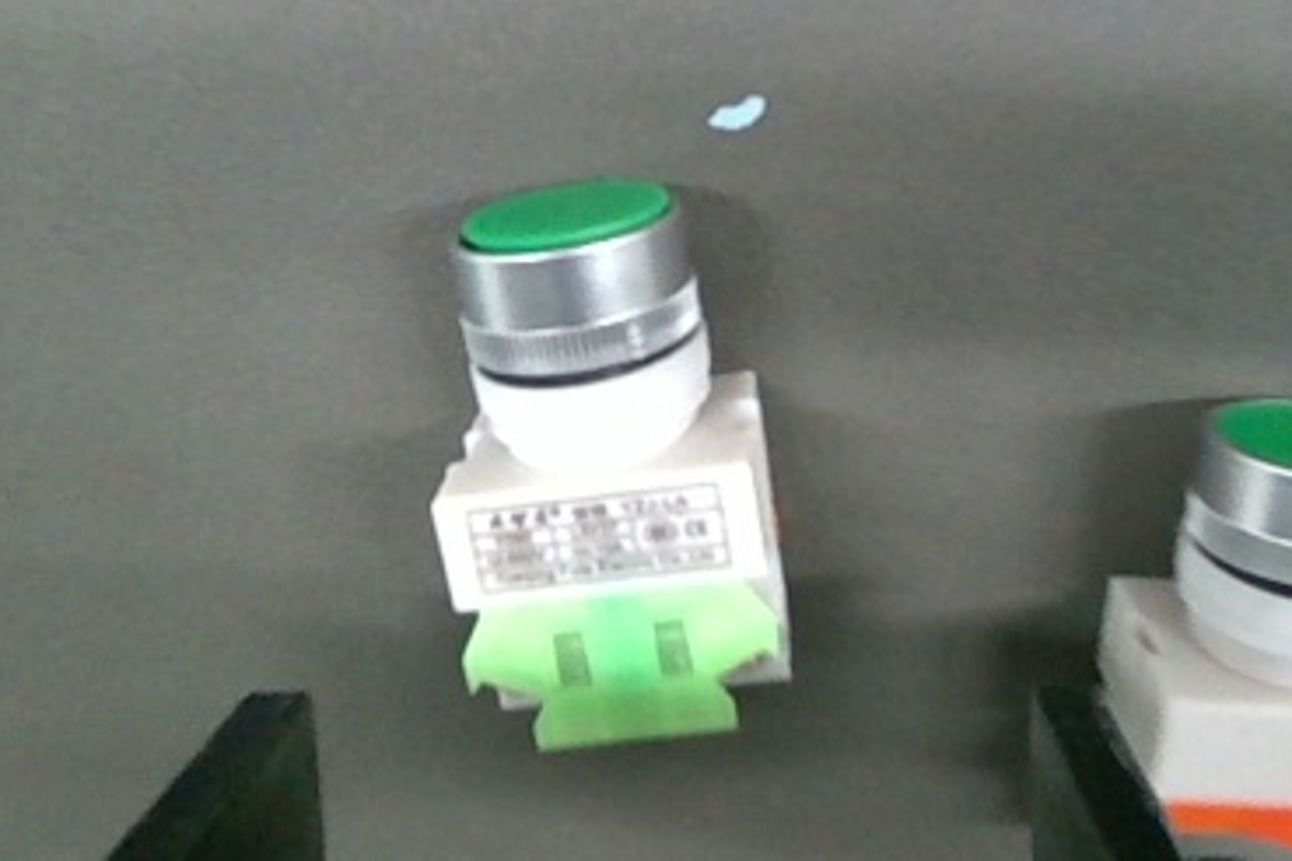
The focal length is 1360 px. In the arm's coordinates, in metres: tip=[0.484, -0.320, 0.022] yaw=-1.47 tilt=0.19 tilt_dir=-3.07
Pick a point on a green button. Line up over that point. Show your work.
Green button: pixel (586, 211)
Where the gripper would land: (690, 661)
Offset right in the picture ≈ -0.009 m
Offset up in the picture ≈ 0.068 m
Picture right, in the arm's axes = (cos(yaw), sin(yaw)) = (cos(-1.47), sin(-1.47)) = (0.101, -0.995)
Picture up, in the arm's axes = (-sin(yaw), cos(yaw)) = (0.995, 0.101)
Move = offset right × picture right + offset up × picture up = -0.009 × (0.101, -0.995) + 0.068 × (0.995, 0.101) = (0.067, 0.016) m
Goal = tip + move = (0.484, -0.320) + (0.067, 0.016) = (0.551, -0.304) m
Length of the move = √(0.067² + 0.016²) = 0.069 m
Lined up to begin with (within 0.02 m)? 0.069 ≥ 0.02, so no
